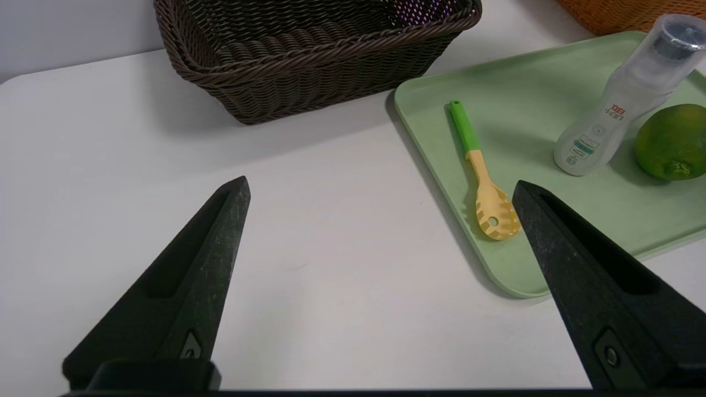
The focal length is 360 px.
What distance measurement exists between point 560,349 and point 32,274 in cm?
43.9

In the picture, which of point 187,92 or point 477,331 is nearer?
point 477,331

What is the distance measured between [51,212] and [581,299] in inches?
16.43

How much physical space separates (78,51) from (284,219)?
13.56 inches

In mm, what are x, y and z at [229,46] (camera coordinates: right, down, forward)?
(-151, -189, 434)

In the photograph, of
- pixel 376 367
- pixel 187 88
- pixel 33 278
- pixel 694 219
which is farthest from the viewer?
pixel 187 88

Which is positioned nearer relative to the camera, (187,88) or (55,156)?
(55,156)

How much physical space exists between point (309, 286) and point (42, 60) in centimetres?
42.7

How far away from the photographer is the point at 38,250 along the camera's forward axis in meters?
0.310

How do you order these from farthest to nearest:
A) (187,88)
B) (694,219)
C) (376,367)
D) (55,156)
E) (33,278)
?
1. (187,88)
2. (55,156)
3. (694,219)
4. (33,278)
5. (376,367)

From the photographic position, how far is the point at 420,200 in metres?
0.344

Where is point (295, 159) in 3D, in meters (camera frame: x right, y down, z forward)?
(-0.058, -0.042, 0.367)

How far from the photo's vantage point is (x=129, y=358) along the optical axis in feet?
0.200

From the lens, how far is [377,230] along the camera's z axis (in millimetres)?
327

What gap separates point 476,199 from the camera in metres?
0.332

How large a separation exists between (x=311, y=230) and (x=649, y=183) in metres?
0.343

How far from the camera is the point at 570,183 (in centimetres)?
35.5

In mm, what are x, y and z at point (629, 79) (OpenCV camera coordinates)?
(211, -93, 268)

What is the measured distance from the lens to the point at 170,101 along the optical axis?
0.406 metres

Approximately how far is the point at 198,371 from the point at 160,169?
1.146 ft

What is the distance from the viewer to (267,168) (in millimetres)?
360

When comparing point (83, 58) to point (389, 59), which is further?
point (83, 58)

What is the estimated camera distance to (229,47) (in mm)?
433
